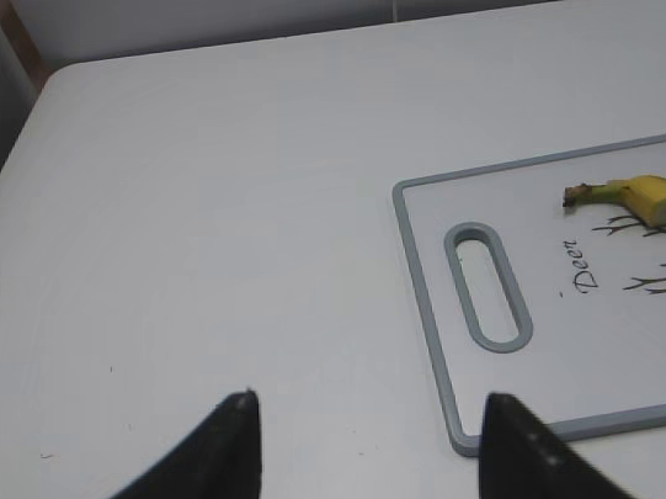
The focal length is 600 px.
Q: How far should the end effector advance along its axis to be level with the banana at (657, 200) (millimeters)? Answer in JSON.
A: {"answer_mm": 296}
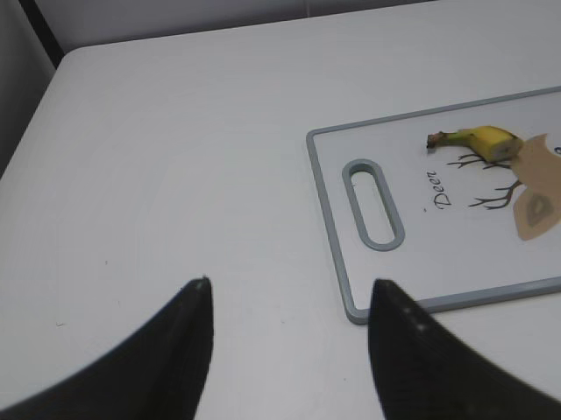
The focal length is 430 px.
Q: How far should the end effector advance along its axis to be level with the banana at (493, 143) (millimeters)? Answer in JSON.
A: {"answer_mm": 298}
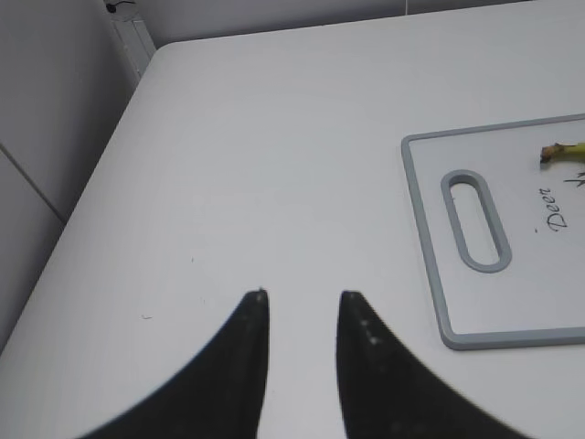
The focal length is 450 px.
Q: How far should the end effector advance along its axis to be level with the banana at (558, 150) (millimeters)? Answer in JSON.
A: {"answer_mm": 302}
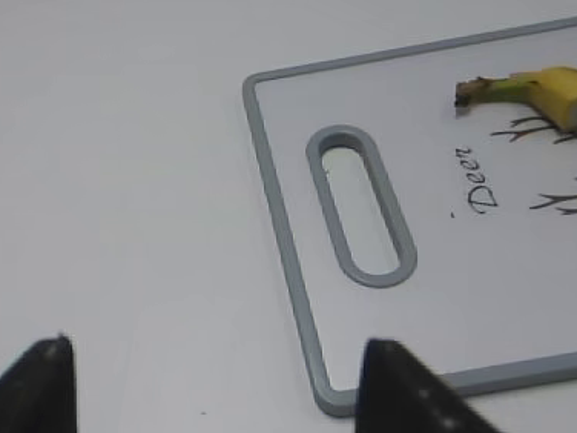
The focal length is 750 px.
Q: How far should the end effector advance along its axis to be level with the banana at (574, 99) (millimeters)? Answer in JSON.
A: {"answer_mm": 296}
